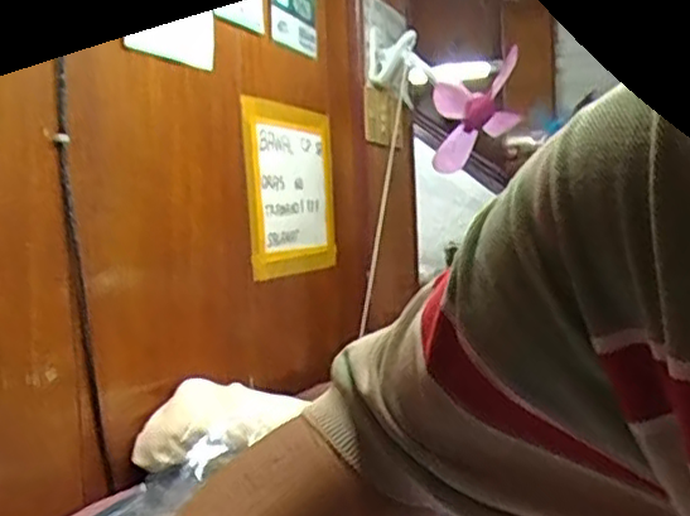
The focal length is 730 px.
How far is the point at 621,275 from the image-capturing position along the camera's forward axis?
0.758 ft

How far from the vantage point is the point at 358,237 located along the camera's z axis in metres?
1.653

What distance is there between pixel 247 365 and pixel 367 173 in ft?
1.806

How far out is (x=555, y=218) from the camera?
0.810ft

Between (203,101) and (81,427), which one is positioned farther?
(203,101)

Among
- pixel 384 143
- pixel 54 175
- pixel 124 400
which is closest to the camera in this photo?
pixel 54 175

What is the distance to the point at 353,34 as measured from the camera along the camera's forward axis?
5.267 feet

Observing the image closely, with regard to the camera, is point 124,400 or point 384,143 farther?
point 384,143

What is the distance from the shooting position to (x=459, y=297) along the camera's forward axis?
288 millimetres

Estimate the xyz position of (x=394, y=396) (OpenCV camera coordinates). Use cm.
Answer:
(2.1, 5.9, 31.3)

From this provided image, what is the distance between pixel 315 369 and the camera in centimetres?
152.6

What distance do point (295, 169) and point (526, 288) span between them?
1.231 m

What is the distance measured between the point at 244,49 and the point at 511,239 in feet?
3.659

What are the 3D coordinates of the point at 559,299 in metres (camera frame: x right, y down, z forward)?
(0.073, 0.014, 0.251)

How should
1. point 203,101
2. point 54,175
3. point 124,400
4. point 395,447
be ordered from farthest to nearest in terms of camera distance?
point 203,101 > point 124,400 > point 54,175 > point 395,447

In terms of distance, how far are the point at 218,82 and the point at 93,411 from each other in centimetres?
56.9

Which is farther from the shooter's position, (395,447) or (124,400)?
(124,400)

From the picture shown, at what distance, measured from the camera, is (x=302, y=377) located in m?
1.493

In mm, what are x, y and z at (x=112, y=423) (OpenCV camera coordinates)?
(-320, 228, 1014)

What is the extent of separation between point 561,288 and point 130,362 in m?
0.854

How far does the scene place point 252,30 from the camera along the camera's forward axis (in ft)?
4.352

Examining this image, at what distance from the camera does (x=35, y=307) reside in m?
0.972

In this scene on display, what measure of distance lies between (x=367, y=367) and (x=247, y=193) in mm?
988
